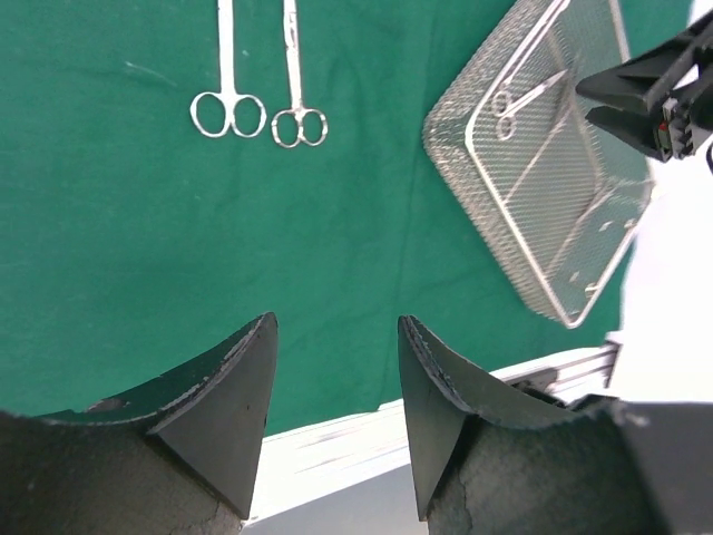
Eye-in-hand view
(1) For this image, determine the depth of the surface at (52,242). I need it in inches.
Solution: It's roughly 11.0 in from the lens.
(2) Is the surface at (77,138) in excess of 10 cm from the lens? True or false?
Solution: True
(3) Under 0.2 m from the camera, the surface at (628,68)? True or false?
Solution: False
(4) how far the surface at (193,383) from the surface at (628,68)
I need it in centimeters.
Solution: Straight line: 45.2 cm.
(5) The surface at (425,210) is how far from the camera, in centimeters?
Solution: It's roughly 45.3 cm from the lens.
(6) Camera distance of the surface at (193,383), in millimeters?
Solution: The camera is 86 mm from the surface at (193,383).
